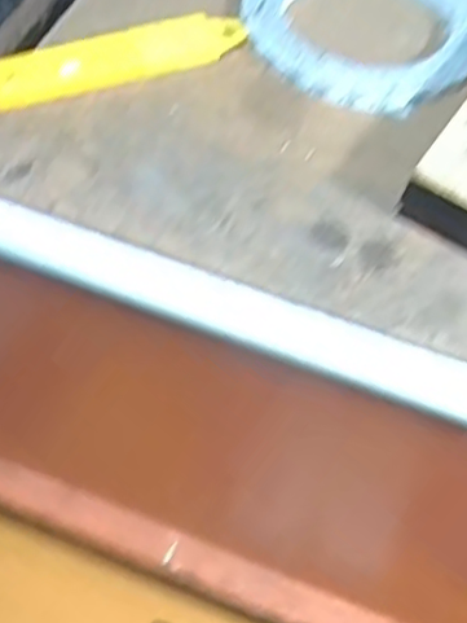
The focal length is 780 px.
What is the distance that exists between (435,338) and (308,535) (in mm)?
365

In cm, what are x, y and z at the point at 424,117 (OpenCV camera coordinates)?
(9.0, -9.1, 37.6)

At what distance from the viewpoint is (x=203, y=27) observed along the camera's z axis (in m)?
0.388

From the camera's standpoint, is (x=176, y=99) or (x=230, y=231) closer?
(x=230, y=231)

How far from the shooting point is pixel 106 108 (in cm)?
36.2

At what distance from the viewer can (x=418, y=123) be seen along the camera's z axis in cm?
37.3

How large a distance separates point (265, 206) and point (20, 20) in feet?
0.538

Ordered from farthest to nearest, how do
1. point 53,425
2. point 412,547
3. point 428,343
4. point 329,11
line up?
1. point 53,425
2. point 412,547
3. point 329,11
4. point 428,343

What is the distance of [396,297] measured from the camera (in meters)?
0.314

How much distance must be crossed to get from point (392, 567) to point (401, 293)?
0.350 metres

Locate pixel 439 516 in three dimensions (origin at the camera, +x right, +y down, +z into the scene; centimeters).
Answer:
(15.6, 15.5, 59.7)

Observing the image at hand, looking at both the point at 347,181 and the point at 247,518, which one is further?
the point at 247,518

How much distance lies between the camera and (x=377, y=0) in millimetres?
428

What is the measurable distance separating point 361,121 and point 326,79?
27 millimetres

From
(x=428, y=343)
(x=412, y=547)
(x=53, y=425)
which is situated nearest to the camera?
(x=428, y=343)

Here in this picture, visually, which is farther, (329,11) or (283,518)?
(283,518)

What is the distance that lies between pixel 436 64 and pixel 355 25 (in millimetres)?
54

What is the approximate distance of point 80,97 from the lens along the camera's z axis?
362mm

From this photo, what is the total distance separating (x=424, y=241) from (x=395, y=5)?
164 mm

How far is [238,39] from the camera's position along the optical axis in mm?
394

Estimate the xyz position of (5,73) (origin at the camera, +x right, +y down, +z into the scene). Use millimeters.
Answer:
(-104, -109, 355)

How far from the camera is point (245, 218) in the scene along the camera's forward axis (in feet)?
1.080

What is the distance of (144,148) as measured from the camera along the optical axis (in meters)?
0.346
